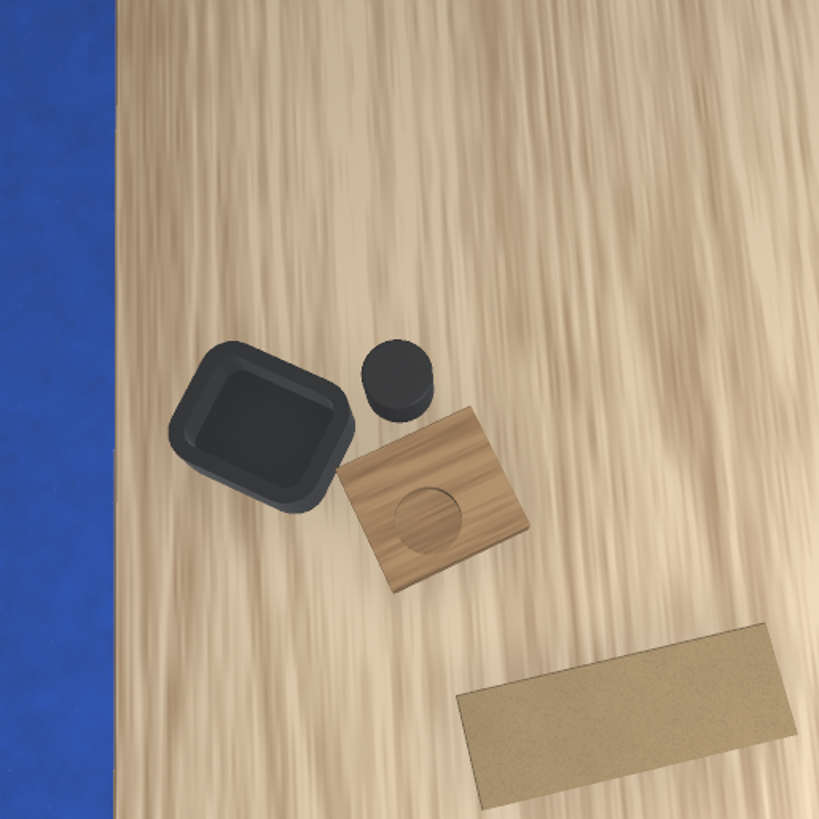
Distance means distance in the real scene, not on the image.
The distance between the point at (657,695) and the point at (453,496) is 14.7 centimeters.
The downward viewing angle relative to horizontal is 76 degrees.
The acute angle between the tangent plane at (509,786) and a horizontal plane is 0 degrees.
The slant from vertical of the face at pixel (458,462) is 90 degrees.
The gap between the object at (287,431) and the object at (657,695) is 12.8 centimeters.
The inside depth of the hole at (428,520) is 0.8 centimeters.
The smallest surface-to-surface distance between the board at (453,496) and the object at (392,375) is 1.0 centimeters.
